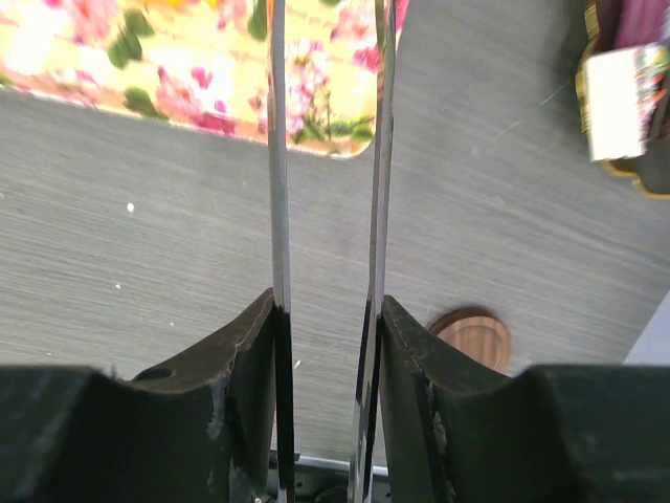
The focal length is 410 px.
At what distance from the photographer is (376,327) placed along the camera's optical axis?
0.438 ft

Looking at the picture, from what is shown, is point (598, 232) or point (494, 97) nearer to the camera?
point (494, 97)

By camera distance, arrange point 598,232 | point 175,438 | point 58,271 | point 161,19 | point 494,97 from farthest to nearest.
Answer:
point 598,232
point 494,97
point 58,271
point 161,19
point 175,438

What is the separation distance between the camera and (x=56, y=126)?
26.3 centimetres

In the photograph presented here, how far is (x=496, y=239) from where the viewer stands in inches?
14.19

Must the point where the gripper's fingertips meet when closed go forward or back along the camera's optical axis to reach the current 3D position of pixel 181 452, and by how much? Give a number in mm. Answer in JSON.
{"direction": "back", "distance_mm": 92}

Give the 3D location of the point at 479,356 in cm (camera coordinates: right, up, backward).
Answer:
(13.4, -9.9, -38.2)

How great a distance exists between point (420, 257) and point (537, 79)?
0.550 ft

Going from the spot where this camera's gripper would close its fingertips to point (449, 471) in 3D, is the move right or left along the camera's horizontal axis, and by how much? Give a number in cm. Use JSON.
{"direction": "right", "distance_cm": 2.0}

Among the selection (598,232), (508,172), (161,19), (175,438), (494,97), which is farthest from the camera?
(598,232)

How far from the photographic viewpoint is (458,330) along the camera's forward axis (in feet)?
1.202

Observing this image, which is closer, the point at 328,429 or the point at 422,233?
the point at 422,233

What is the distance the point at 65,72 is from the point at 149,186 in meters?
0.082

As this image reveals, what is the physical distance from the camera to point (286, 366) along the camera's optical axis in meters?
0.129

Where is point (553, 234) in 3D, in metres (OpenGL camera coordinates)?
(0.197, 0.015, -0.371)

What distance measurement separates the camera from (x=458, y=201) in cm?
34.0

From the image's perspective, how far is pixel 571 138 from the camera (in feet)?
1.121

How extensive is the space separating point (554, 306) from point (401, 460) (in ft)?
1.216

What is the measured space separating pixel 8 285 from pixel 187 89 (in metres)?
0.190

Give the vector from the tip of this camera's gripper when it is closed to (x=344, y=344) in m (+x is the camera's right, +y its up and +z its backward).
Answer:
(0.010, -0.065, -0.215)

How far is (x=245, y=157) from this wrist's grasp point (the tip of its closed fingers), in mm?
179

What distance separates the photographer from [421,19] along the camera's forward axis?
0.287 metres

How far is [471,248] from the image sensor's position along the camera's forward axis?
358 mm

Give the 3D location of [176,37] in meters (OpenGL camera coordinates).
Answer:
(-0.101, 0.135, -0.256)

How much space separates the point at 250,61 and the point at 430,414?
0.266 metres

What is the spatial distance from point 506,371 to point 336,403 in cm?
17.7

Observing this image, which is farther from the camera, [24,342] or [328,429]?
[328,429]
